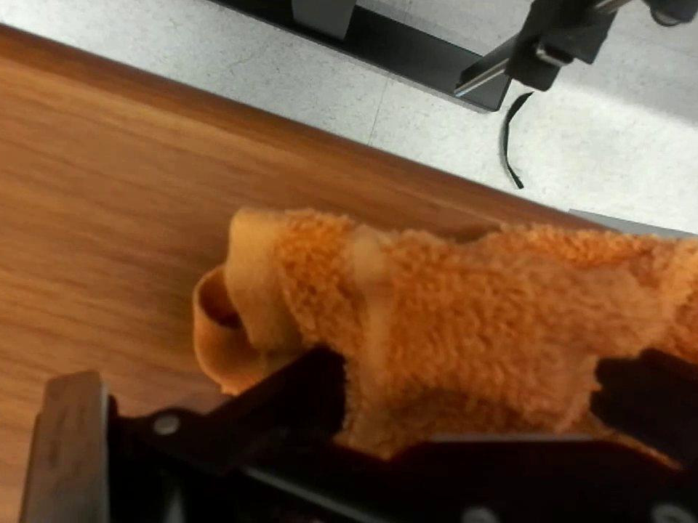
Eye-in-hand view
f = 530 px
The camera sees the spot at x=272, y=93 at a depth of 0.84 m.
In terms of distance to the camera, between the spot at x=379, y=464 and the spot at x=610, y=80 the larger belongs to the spot at x=610, y=80.
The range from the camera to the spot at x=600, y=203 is 0.92 m.
